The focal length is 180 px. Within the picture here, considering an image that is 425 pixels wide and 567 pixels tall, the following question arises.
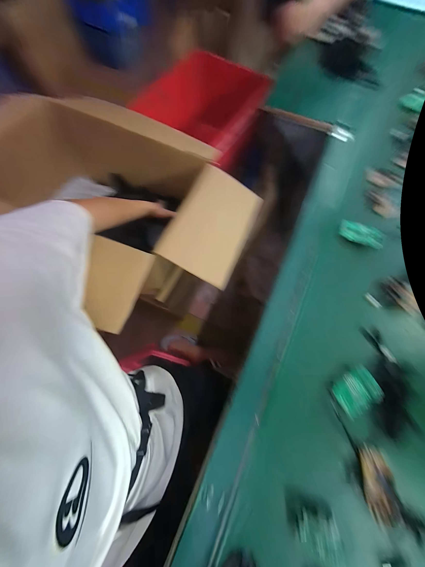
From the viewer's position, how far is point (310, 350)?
461 millimetres

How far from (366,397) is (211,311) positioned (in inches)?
32.37

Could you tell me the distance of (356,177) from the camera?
0.509 meters

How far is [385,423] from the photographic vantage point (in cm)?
31.7

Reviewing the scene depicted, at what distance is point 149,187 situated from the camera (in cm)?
68.7

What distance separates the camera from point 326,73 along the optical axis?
0.719 meters

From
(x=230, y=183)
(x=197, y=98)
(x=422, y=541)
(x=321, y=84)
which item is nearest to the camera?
(x=422, y=541)

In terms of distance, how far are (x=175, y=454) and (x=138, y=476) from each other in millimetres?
113

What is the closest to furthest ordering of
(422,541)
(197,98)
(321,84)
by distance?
(422,541) < (321,84) < (197,98)

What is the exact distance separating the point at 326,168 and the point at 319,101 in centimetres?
44.1

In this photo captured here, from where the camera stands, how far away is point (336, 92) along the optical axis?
0.675 m

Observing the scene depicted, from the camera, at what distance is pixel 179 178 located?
0.630 meters

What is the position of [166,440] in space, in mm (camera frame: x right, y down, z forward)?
(-108, 365, 426)

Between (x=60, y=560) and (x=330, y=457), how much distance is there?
0.409 meters

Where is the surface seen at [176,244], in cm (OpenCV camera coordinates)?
(-8.3, -9.1, 42.4)

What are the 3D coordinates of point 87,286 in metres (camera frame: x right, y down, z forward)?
(-0.248, 0.007, 0.365)

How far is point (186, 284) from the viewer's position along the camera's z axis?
2.497ft

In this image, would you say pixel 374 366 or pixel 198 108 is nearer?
pixel 374 366

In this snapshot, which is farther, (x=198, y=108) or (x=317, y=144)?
(x=198, y=108)

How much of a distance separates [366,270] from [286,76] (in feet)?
3.082

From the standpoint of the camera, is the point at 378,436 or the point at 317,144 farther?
the point at 317,144

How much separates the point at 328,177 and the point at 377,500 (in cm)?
66.9

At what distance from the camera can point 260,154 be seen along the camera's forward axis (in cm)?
99.5
